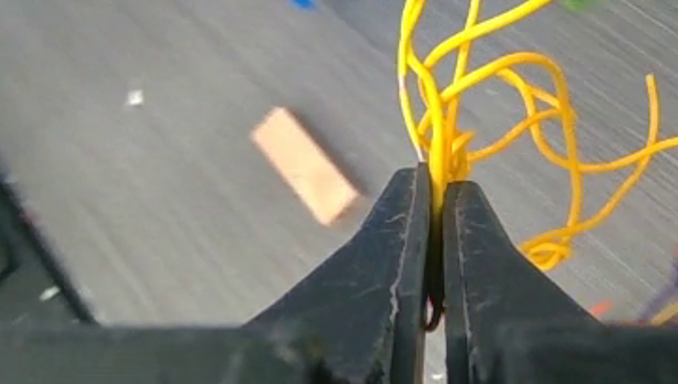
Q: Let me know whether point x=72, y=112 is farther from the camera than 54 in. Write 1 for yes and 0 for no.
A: 0
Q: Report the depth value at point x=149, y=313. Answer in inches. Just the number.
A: 19.5
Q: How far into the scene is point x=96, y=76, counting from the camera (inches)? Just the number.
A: 22.1
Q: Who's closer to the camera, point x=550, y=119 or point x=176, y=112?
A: point x=550, y=119
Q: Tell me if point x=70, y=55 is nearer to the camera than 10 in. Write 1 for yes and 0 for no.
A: 0
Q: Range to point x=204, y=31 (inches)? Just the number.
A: 20.8
